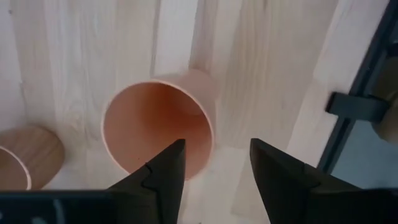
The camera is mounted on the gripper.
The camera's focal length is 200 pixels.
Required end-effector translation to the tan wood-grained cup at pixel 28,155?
22.8 cm to the left, 8.0 cm down, 12.1 cm forward
